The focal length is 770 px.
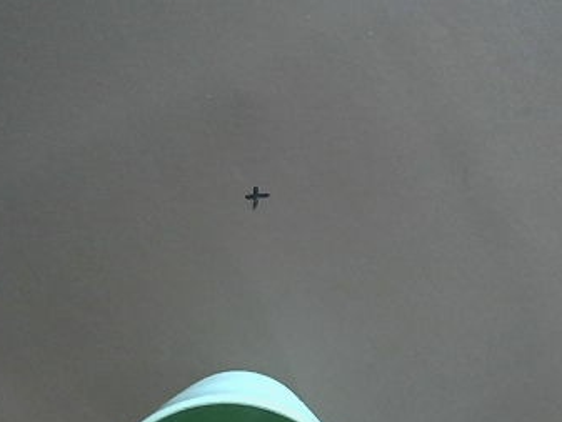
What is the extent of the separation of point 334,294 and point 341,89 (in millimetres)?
75

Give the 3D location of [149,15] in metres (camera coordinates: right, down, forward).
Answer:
(-0.048, -0.071, 0.282)

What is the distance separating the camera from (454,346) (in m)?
0.285

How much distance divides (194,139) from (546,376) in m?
0.156

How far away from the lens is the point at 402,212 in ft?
0.933

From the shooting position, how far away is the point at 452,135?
0.935 ft

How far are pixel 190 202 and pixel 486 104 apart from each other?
11.4cm

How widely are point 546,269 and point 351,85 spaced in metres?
0.099

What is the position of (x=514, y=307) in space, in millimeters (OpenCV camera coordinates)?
(86, 36, 285)

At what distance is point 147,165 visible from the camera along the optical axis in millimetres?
282

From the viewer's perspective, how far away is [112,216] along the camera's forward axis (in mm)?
282

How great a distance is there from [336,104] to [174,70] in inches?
2.38

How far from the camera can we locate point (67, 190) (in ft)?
0.923

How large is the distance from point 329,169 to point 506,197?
0.066 m

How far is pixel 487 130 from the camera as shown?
28.5 cm

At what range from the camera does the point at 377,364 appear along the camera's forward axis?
11.17 inches

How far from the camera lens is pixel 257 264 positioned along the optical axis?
0.928ft

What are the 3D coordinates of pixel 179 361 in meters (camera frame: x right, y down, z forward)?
(-0.037, 0.055, 0.282)
